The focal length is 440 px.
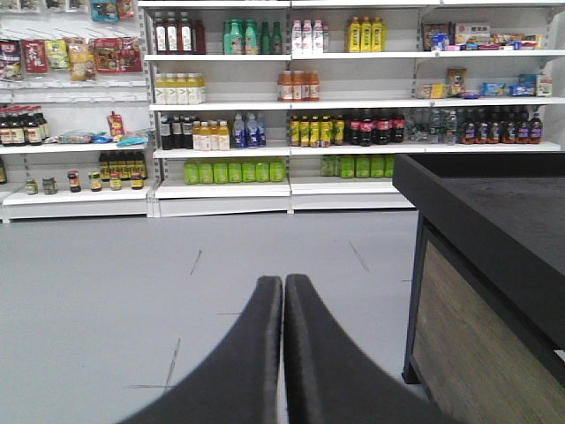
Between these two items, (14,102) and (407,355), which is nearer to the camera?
(407,355)

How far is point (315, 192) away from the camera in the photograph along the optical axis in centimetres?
289.5

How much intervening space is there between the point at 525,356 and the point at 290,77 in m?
2.369

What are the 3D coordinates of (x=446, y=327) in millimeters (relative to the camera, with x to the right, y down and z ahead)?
(425, 329, 1122)

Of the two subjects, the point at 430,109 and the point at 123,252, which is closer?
the point at 123,252

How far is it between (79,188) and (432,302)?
247.6cm

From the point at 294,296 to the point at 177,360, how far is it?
1.573 meters

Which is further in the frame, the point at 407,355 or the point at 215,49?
the point at 215,49

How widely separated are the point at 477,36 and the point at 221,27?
5.544 feet

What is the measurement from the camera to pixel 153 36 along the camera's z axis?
2871mm

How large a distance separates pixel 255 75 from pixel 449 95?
133.6cm

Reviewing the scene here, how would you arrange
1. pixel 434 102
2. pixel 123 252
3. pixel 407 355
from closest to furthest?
pixel 407 355, pixel 123 252, pixel 434 102

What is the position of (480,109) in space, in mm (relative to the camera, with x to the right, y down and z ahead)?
(1374, -607, 3003)

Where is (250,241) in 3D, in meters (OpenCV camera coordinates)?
(-0.169, 0.247, 2.501)

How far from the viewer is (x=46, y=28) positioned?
2.856 metres

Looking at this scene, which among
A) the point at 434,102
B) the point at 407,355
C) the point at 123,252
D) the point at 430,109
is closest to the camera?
the point at 407,355

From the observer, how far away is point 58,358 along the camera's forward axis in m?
1.561

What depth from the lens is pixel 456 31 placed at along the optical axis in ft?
9.519

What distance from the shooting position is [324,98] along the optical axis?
3.083 m

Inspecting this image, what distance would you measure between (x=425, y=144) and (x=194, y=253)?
1.747m

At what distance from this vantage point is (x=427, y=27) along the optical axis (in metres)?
2.886

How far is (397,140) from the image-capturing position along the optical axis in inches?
119.38

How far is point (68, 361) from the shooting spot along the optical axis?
1.539 metres
